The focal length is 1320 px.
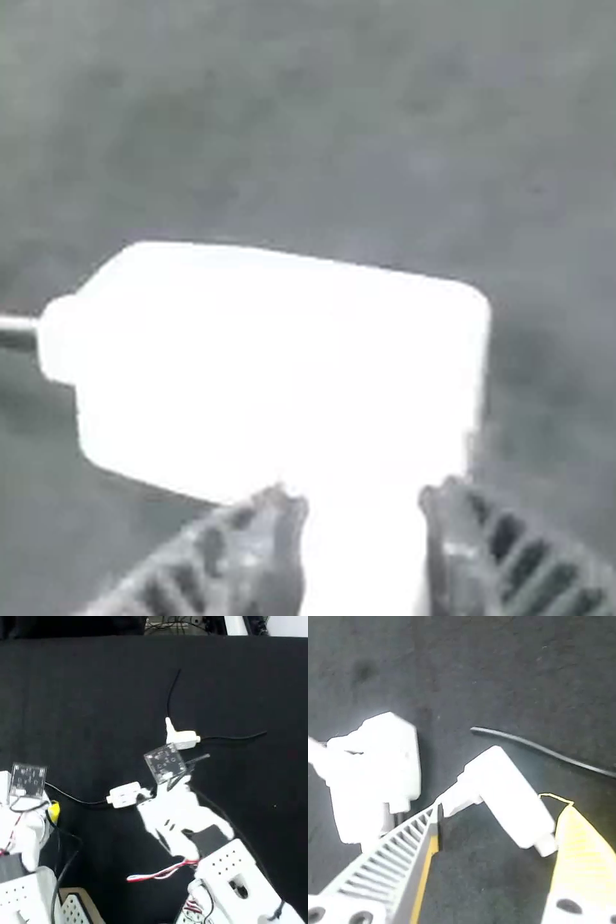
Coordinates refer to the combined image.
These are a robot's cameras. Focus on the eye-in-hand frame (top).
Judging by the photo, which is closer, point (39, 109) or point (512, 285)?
point (512, 285)

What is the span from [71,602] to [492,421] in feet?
0.210

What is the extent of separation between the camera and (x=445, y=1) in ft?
0.678

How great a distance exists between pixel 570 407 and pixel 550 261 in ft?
0.072

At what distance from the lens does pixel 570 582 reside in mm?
111

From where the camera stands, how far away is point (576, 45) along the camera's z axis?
200 mm

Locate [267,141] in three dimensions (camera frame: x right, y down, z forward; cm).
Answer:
(-0.6, -2.5, 20.5)

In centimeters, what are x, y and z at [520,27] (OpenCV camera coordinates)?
(3.3, -4.3, 20.3)

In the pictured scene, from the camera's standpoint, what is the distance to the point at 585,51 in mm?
200

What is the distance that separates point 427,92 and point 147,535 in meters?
0.078

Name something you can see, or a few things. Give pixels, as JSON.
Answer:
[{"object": "cabled plug", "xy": [285, 372]}]

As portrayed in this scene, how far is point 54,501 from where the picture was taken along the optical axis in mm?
195

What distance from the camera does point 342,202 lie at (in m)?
0.200

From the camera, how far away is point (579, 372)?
185mm

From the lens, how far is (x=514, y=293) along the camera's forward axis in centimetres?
19.0

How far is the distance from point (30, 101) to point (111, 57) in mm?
14
